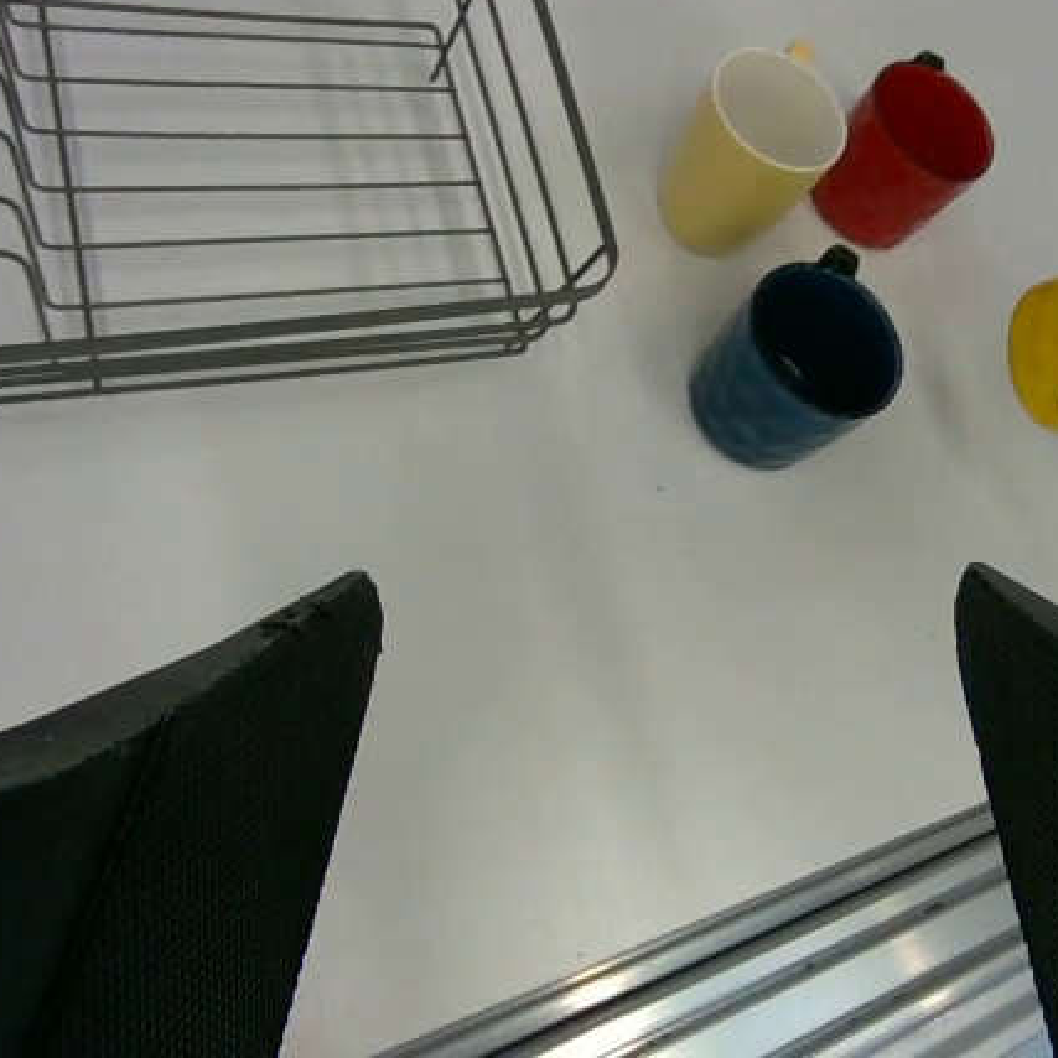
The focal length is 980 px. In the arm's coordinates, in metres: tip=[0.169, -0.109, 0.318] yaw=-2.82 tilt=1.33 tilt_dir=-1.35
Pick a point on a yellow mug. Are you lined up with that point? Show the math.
Yellow mug: at (724, 172)
Going straight down, the gripper lands at: (392, 796)
Error right in the picture ≈ 0.124 m
Error up in the picture ≈ 0.310 m
Picture right, in the arm's axes = (cos(yaw), sin(yaw)) = (cos(-2.82), sin(-2.82)) = (-0.949, -0.316)
Picture up, in the arm's axes = (-sin(yaw), cos(yaw)) = (0.316, -0.949)
Move = error right × picture right + error up × picture up = 0.124 × (-0.949, -0.316) + 0.310 × (0.316, -0.949) = (-0.020, -0.333) m
Target = tip + move = (0.169, -0.109) + (-0.020, -0.333) = (0.149, -0.442) m
Distance to move = √((-0.020)² + (-0.333)²) = 0.334 m
Lined up (within 0.02 m)? 0.334 ≥ 0.02, so no
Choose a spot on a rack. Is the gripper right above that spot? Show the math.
Rack: at (224, 135)
Going straight down, the gripper lands at: (392, 796)
Error right in the picture ≈ -0.121 m
Error up in the picture ≈ 0.310 m
Picture right, in the arm's axes = (cos(yaw), sin(yaw)) = (cos(-2.82), sin(-2.82)) = (-0.949, -0.316)
Picture up, in the arm's axes = (-sin(yaw), cos(yaw)) = (0.316, -0.949)
Move = error right × picture right + error up × picture up = -0.121 × (-0.949, -0.316) + 0.310 × (0.316, -0.949) = (0.213, -0.256) m
Target = tip + move = (0.169, -0.109) + (0.213, -0.256) = (0.382, -0.365) m
Distance to move = √(0.213² + (-0.256)²) = 0.333 m
Lined up (within 0.02 m)? 0.333 ≥ 0.02, so no
